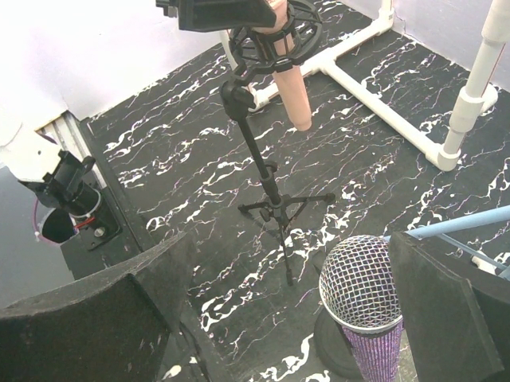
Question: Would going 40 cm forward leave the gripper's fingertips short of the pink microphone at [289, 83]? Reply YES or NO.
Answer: NO

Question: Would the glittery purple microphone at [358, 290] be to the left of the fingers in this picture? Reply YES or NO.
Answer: NO

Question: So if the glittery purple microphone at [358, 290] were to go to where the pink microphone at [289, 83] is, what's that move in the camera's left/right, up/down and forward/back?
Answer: left by 3.8 cm; up by 17.2 cm; forward by 21.1 cm

